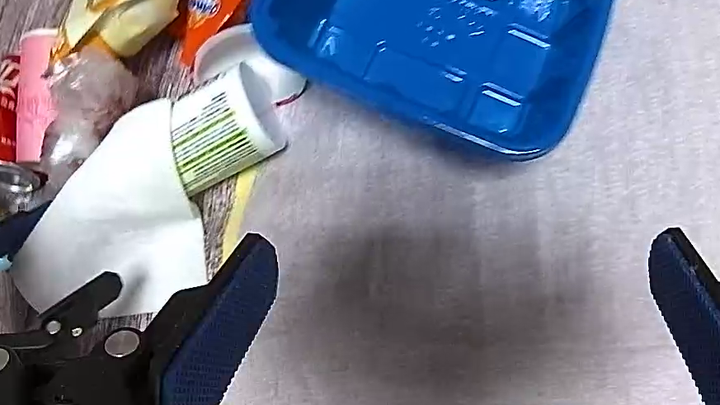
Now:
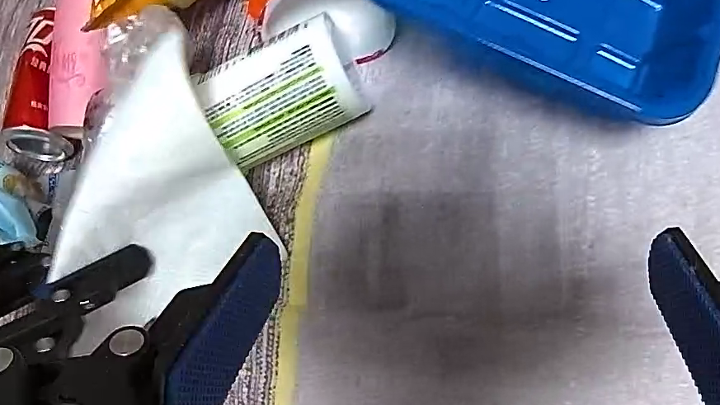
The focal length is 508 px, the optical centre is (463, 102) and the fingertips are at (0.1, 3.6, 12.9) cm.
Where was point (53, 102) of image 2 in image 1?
[20, 140]
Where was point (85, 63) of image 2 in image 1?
[46, 105]
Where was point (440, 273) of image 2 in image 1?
[345, 293]
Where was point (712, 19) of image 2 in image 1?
[582, 58]
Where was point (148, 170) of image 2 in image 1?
[112, 199]
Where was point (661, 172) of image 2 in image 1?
[542, 202]
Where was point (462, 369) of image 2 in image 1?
[369, 380]
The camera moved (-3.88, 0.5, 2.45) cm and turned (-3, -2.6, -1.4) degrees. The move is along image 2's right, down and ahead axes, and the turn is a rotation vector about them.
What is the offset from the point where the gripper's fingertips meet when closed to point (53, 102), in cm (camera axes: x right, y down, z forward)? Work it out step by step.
Match in image 1: (20, 140)
Lens distortion: too large to triangulate
Depth by eye ≈ 22.5 cm
Right of the camera ≈ -23.9 cm
Down from the camera ≈ 0.0 cm
From the fingertips = (right, down, depth) - fingertips = (-23.9, 0.0, 22.5) - (0.1, 3.6, 12.9) = (-24.0, -3.6, 9.6) cm
Is that point where the fingertips would close? no
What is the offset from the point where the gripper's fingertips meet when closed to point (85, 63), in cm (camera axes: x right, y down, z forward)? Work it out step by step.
Match in image 1: (46, 105)
Lens distortion: too large to triangulate
Depth by eye ≈ 22.7 cm
Right of the camera ≈ -21.2 cm
Down from the camera ≈ -2.2 cm
From the fingertips = (right, down, depth) - fingertips = (-21.2, -2.2, 22.7) - (0.1, 3.6, 12.9) = (-21.3, -5.8, 9.8) cm
Is that point where the fingertips would close? no
